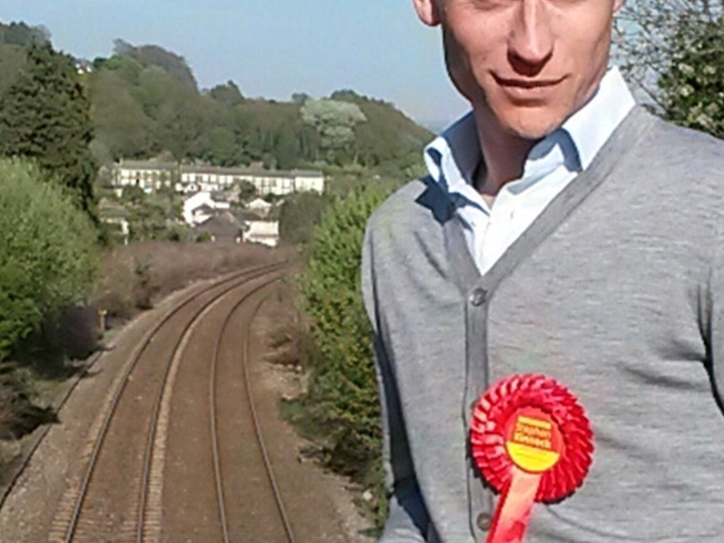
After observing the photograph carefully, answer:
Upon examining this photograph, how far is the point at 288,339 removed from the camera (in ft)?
145

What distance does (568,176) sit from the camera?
176 centimetres

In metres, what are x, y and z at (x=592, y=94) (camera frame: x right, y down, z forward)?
(0.25, -0.20, 1.78)

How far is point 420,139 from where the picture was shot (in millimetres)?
5488

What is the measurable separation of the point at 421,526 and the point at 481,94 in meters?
0.55

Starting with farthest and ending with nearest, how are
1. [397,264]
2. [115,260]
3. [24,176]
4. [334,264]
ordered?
[115,260], [24,176], [334,264], [397,264]

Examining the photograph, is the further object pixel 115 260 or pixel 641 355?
pixel 115 260

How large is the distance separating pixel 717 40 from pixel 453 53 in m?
12.1

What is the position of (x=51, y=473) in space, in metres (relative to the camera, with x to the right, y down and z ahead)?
(-4.88, 3.18, 25.25)

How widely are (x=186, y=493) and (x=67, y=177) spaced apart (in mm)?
27860

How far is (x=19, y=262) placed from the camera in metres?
35.3

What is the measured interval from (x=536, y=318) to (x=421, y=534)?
39 centimetres

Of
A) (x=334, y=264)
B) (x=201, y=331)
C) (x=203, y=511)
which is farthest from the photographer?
(x=201, y=331)

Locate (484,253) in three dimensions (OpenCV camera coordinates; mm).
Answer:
(139, -20, 1829)

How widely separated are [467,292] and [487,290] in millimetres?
43

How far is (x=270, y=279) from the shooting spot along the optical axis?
73.7 m

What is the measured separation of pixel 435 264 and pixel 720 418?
0.41m

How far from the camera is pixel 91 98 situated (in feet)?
184

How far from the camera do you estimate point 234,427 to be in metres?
30.3

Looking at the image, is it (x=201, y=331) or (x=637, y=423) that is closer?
(x=637, y=423)

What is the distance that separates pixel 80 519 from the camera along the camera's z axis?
69.5ft

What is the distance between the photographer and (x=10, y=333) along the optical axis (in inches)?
1254

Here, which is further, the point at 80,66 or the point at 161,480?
the point at 80,66
